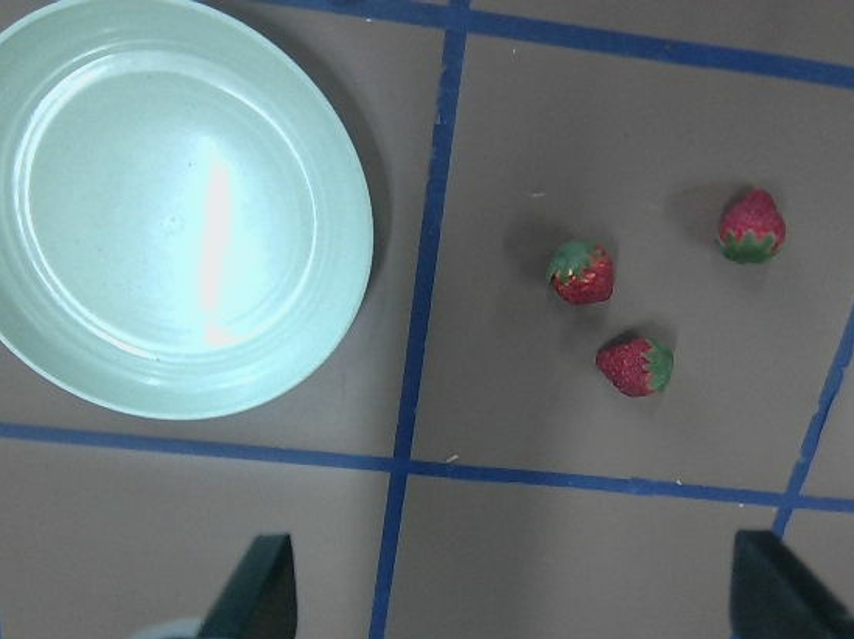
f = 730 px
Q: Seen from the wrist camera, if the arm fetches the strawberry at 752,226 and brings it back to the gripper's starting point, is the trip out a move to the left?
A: no
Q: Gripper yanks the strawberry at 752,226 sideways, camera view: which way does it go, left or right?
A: left
